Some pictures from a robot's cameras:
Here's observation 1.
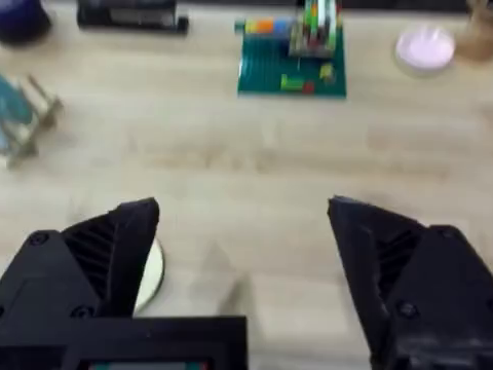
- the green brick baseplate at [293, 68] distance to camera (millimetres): 574
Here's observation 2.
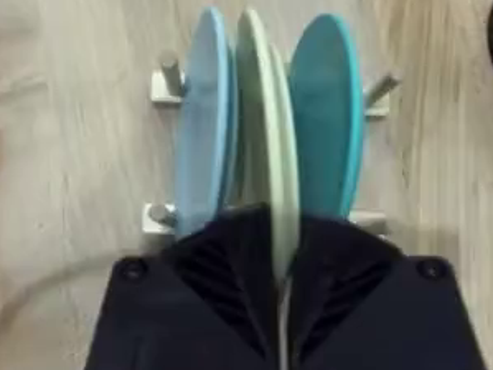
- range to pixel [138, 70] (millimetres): 328
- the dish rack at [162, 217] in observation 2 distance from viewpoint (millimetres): 311
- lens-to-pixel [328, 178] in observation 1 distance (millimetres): 496
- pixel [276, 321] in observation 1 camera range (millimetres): 423
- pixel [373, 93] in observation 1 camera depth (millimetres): 554
